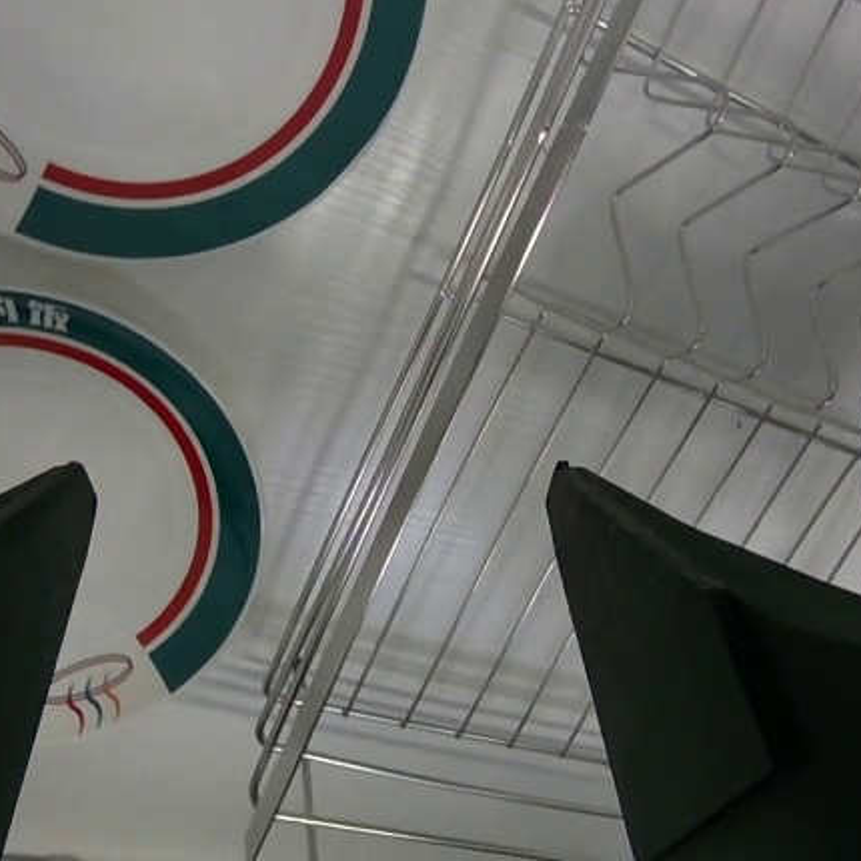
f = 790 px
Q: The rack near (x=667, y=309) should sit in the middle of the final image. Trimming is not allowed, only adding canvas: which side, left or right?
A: Right.
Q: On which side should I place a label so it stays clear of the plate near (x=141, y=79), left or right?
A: Right.
